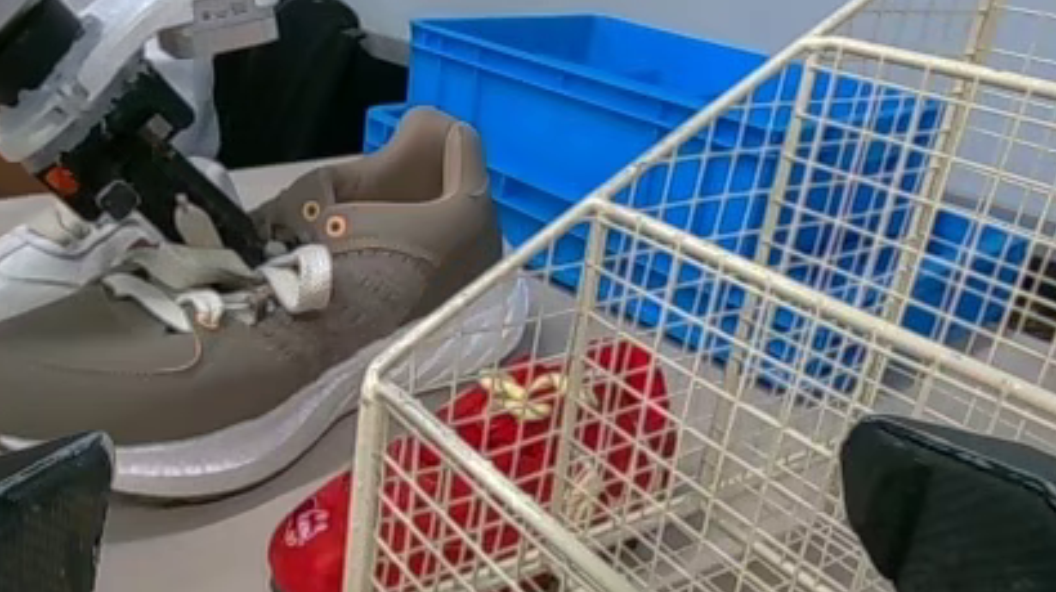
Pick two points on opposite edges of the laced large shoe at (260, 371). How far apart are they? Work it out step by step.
Actual size ≈ 8.8 cm
Opposite edges: (197, 248), (302, 451)
Apparent size = √((302 − 197)² + (451 − 248)²) = 229 px
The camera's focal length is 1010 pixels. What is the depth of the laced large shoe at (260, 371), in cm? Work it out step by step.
Depth = focal length × actual size ÷ apparent size = 1010 × 8.8 ÷ 229 = 38.8 cm
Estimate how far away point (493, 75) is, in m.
0.642
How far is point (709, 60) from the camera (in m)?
0.753
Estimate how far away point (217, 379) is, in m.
0.359
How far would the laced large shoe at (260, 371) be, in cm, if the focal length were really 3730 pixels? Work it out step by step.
Depth = focal length × actual size ÷ apparent size = 3730 × 8.8 ÷ 229 = 143.3 cm
